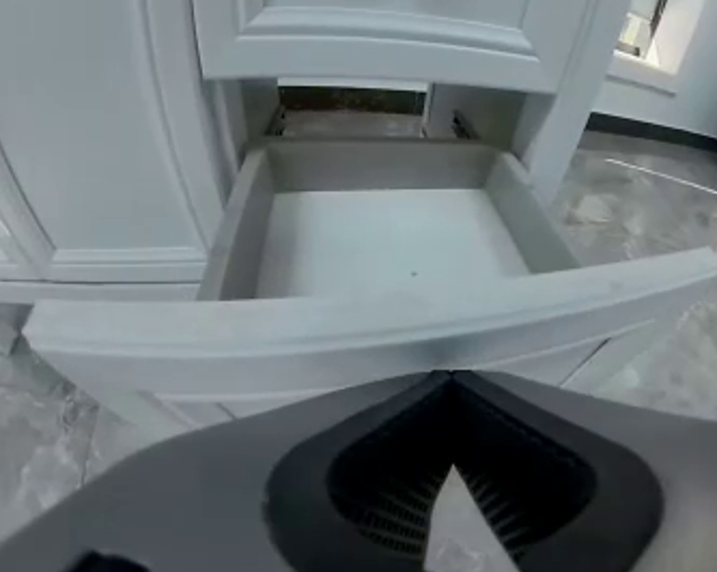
Q1. In this picture, how far from the camera is the spot at x=354, y=179, in centimeters? Number only.
A1. 33.5

Q2. How far off is the spot at x=244, y=134 from whoever took this picture, in centimeters? Number only.
A2. 29.9

Q3. Find the depth of the spot at x=500, y=13. Use centimeters. Number only.
A3. 17.0

Q4. The spot at x=345, y=127 is how far from the spot at x=326, y=11, in centimeters? Number only.
A4. 100.3

Q5. i need the depth for the spot at x=448, y=252
Use centimeters. Number only.
A5. 29.0

Q6. Camera-to-spot at x=326, y=11 range, in centimeters? Number only.
A6. 17.9

Q7. So how far away from us is the spot at x=657, y=252 in this picture, in centimeters? Number only.
A7. 67.5

